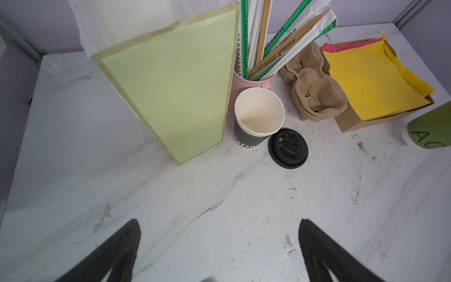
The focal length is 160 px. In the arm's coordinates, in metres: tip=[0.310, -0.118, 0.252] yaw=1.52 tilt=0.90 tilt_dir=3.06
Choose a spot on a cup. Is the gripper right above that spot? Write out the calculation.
Cup: at (259, 106)
Going straight down, the gripper lands at: (214, 221)
Offset right in the picture ≈ 0.084 m
Offset up in the picture ≈ 0.192 m
Picture right, in the arm's axes = (cos(yaw), sin(yaw)) = (cos(1.52), sin(1.52)) = (0.051, 0.999)
Picture up, in the arm's axes = (-sin(yaw), cos(yaw)) = (-0.999, 0.051)
Move = offset right × picture right + offset up × picture up = 0.084 × (0.051, 0.999) + 0.192 × (-0.999, 0.051) = (-0.188, 0.094) m
Goal = tip + move = (0.310, -0.118) + (-0.188, 0.094) = (0.122, -0.024) m
Distance to move = √((-0.188)² + 0.094²) = 0.210 m
Lined up (within 0.02 m)? 0.210 ≥ 0.02, so no
